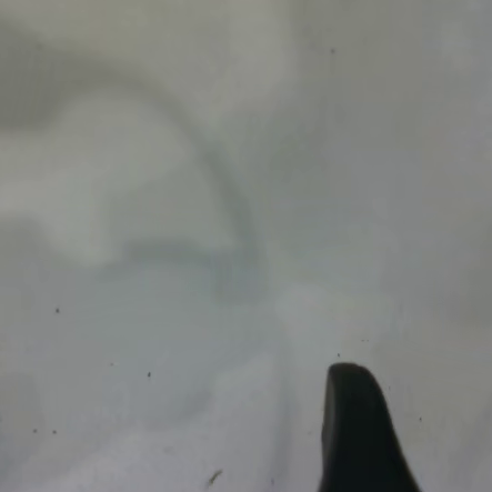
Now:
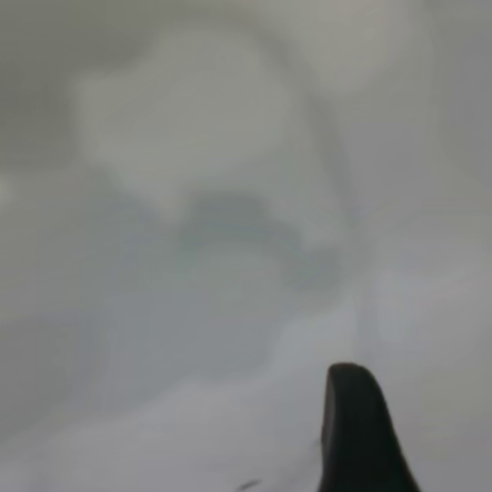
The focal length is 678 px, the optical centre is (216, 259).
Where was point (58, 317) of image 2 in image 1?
out of view
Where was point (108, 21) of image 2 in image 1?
out of view
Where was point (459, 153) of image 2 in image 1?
[322, 155]
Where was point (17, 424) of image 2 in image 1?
out of view
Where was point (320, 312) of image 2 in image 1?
[203, 333]
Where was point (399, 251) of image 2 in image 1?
[276, 260]
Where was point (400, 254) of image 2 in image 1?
[278, 264]
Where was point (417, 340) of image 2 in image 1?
[309, 347]
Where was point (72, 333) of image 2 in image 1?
out of view
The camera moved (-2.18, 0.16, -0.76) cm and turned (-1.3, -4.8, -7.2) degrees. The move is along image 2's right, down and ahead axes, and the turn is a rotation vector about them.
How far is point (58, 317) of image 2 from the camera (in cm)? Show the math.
Match in image 1: out of view, so can't triangulate
Depth ~ 18.5 cm
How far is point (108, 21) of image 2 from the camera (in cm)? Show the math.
Match in image 1: out of view, so can't triangulate
Depth ~ 16.8 cm
